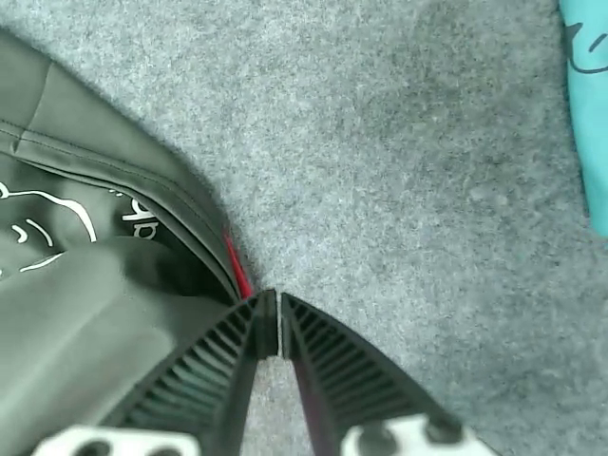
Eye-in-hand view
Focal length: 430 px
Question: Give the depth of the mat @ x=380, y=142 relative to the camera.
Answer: 24.2 cm.

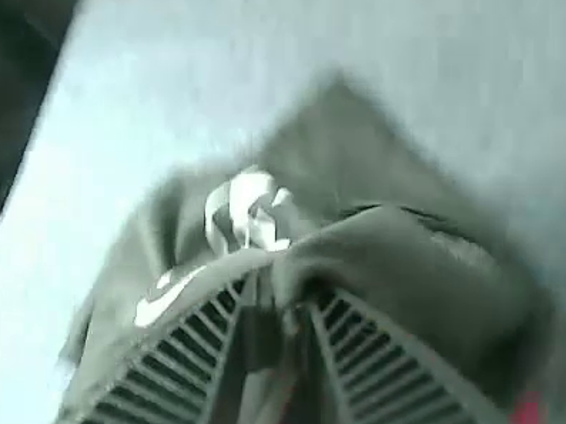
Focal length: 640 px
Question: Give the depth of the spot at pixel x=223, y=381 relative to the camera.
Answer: 10.2 cm.

